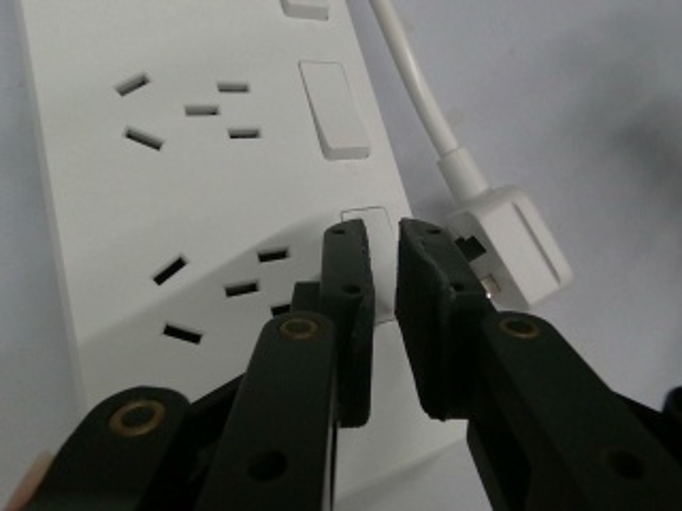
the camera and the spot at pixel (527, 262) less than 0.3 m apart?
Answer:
Yes
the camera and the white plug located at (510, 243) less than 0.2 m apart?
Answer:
Yes
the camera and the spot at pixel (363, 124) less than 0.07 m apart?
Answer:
No
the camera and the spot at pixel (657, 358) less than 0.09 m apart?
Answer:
No
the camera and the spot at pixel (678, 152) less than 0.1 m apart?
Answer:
No
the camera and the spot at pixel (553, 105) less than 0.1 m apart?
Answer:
No
